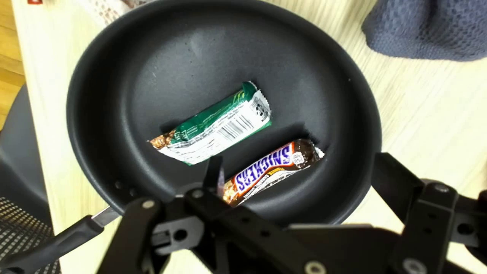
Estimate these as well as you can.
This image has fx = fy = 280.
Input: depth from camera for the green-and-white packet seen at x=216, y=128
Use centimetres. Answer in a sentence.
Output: In this image, the depth of the green-and-white packet seen at x=216, y=128 is roughly 26.7 cm.
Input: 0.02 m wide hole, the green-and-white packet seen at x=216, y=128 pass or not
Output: Nope
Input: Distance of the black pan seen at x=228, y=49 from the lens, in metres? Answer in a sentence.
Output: The distance from the camera to the black pan seen at x=228, y=49 is 0.259 m.
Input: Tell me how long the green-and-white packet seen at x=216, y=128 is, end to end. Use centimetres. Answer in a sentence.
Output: The span of the green-and-white packet seen at x=216, y=128 along its longest direction is 11.9 cm.
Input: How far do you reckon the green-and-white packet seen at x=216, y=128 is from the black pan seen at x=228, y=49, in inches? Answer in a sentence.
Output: As the crow flies, the green-and-white packet seen at x=216, y=128 to the black pan seen at x=228, y=49 is 2.9 in.
